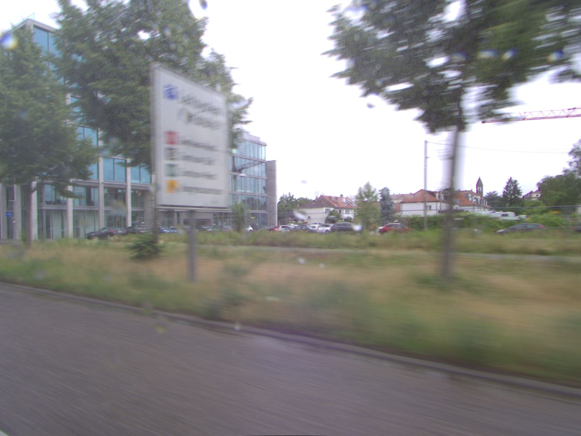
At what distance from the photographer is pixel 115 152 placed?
11566 mm

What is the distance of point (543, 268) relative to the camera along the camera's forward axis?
9.92 meters

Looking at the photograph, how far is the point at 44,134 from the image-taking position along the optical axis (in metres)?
17.1

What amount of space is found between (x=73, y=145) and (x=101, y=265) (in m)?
9.31

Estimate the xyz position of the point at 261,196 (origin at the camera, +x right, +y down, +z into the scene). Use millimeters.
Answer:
(-6052, -4344, 74879)

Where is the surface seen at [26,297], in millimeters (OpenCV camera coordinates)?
(-5870, 1700, 7831)

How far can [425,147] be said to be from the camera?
33269 millimetres

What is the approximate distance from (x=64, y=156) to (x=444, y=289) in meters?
18.3

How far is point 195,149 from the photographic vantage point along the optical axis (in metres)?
8.55

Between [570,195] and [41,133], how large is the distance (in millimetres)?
56118

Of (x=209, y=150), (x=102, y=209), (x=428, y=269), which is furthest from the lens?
(x=102, y=209)

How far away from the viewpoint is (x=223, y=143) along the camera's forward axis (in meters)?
9.40

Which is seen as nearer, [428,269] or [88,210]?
[428,269]

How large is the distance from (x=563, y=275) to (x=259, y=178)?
67.4 metres

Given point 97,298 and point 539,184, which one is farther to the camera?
point 539,184

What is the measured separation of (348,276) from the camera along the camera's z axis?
9828mm

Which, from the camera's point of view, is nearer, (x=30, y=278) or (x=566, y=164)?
(x=30, y=278)

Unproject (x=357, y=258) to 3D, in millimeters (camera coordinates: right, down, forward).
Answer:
(2346, 1388, 12589)

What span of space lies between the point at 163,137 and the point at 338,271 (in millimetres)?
5861

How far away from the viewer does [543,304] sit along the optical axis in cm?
677

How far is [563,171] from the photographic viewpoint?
160 ft

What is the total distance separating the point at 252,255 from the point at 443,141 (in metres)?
8.12

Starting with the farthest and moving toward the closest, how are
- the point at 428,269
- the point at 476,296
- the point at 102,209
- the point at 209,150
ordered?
the point at 102,209, the point at 428,269, the point at 209,150, the point at 476,296
